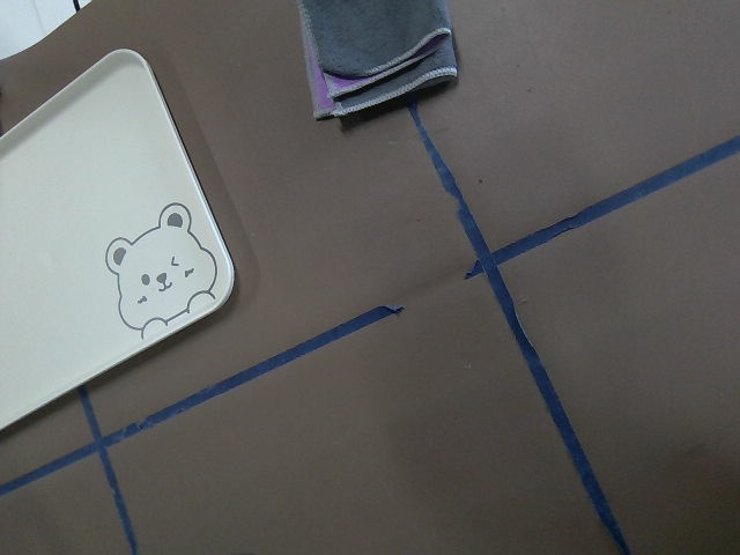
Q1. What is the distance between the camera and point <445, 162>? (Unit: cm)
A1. 40.8 cm or so.

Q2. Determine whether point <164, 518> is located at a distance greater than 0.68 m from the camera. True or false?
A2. false

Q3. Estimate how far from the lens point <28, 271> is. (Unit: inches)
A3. The depth is 21.1 in.

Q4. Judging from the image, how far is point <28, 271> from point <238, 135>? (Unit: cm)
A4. It comes to 26.6 cm.

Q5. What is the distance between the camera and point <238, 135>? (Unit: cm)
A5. 46.5 cm, roughly.

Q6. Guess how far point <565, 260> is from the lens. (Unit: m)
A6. Roughly 0.378 m.

